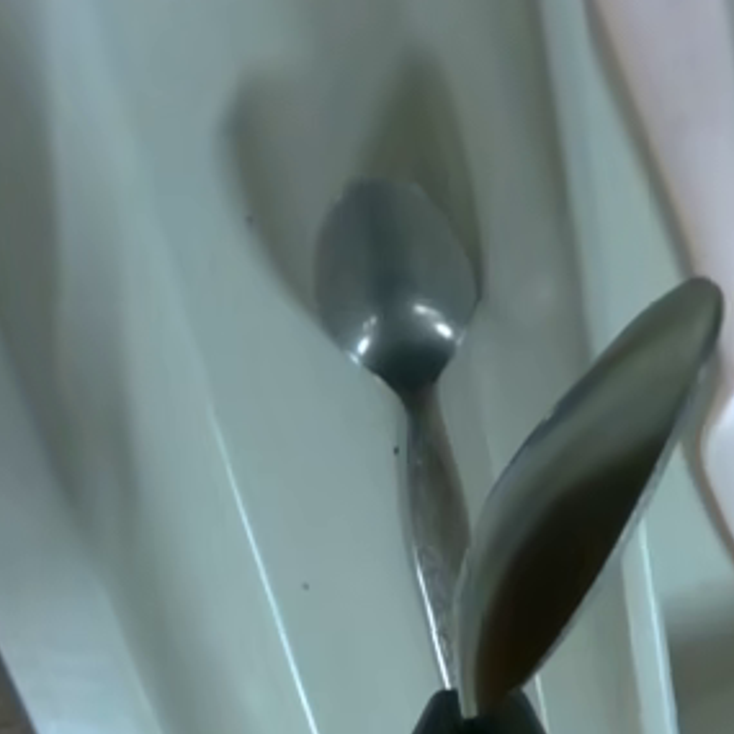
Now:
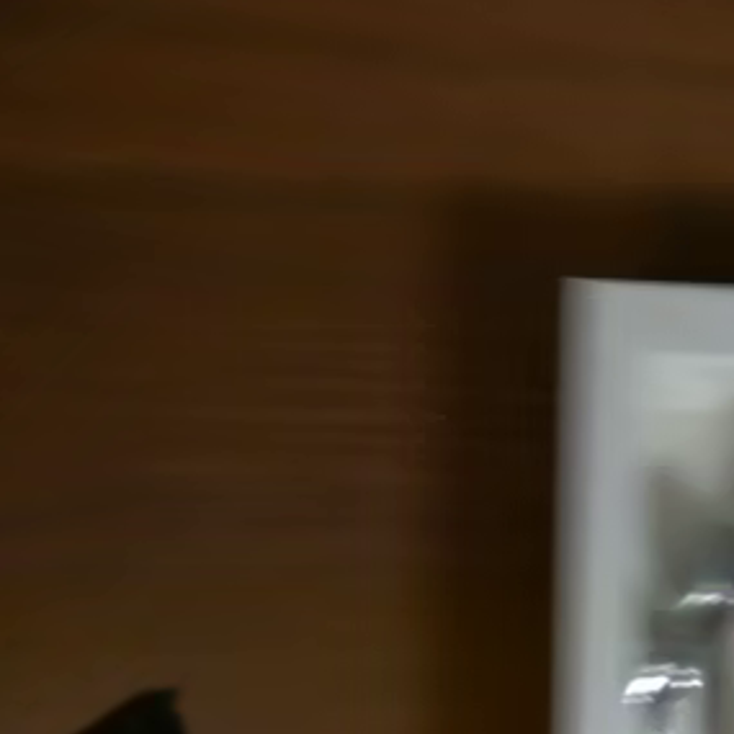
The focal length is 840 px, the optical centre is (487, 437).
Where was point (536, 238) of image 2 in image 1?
out of view
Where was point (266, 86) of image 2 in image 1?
out of view
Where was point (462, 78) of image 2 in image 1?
out of view
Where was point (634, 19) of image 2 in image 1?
out of view
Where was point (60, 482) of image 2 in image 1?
out of view
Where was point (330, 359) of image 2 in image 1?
out of view
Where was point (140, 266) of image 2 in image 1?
out of view
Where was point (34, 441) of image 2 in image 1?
out of view
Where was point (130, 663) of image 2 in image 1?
out of view
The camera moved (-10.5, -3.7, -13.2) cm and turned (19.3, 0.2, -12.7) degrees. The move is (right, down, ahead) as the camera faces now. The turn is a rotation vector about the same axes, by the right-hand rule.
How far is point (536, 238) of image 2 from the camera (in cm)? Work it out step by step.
Same point in image 1: out of view, so can't triangulate
Depth by eye ~ 28.1 cm
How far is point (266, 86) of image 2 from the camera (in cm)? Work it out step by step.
Same point in image 1: out of view, so can't triangulate
Depth by eye ~ 27.3 cm
